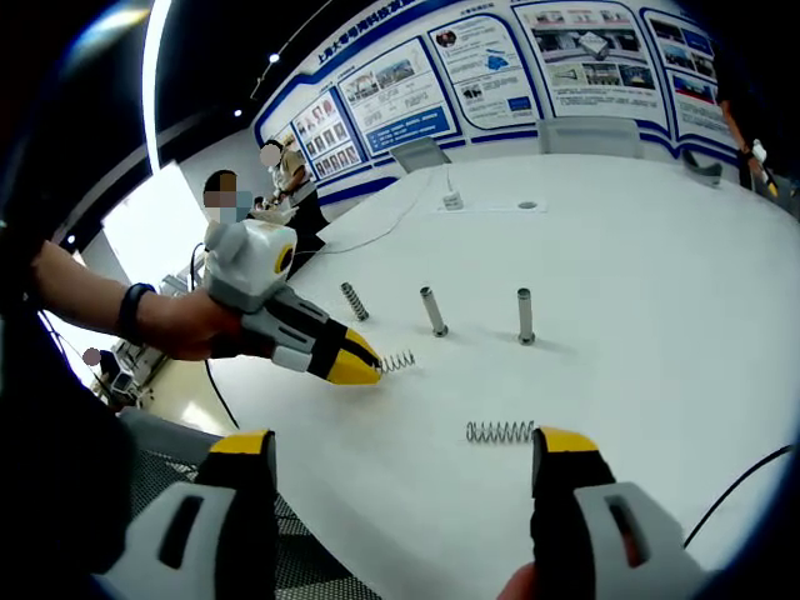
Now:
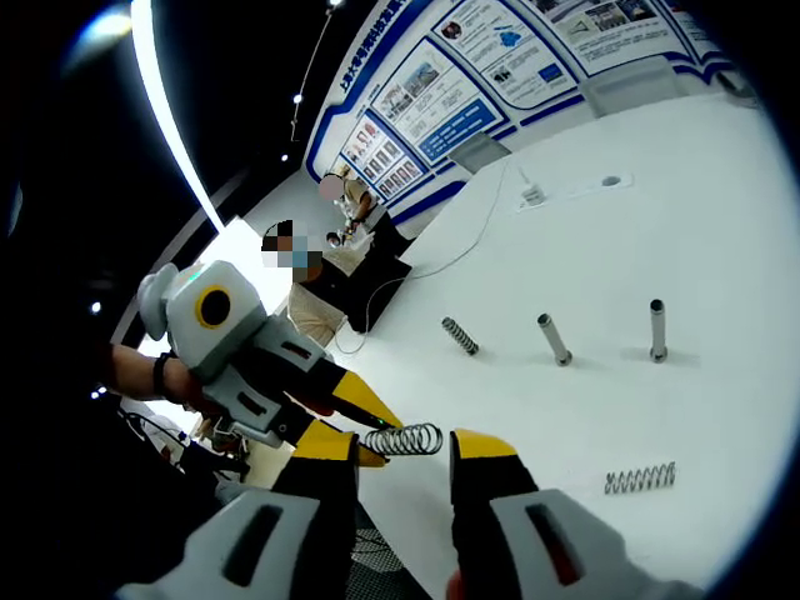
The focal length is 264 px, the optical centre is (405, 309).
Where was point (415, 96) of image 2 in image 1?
[382, 88]
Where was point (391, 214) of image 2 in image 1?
[319, 194]
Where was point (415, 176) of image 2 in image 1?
[353, 163]
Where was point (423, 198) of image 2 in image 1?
[354, 185]
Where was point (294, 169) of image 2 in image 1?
[242, 126]
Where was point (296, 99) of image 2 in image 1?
[272, 58]
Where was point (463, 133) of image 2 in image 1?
[412, 133]
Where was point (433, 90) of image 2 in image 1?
[401, 87]
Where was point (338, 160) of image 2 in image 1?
[286, 128]
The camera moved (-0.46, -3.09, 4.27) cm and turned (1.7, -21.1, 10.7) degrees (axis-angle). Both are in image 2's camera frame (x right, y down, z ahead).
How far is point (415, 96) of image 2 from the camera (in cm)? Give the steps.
Same point in image 1: (382, 88)
Lens distortion: too large to triangulate
Estimated depth ≈ 192.4 cm
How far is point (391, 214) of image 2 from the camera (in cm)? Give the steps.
Same point in image 1: (319, 194)
Lens distortion: too large to triangulate
Estimated depth ≈ 388.2 cm
